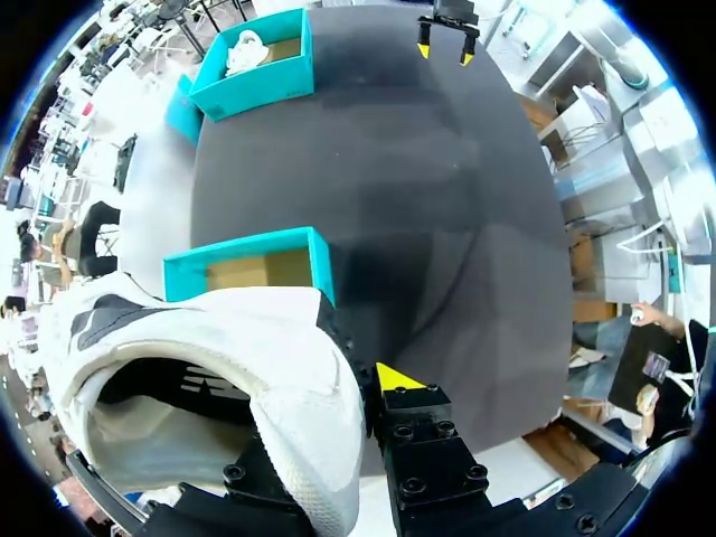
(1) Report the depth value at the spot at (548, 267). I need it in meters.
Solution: 0.46
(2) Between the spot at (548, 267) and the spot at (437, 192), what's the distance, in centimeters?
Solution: 35
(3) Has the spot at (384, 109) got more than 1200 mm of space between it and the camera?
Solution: no
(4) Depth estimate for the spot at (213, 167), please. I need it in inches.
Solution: 19
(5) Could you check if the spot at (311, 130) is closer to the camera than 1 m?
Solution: yes
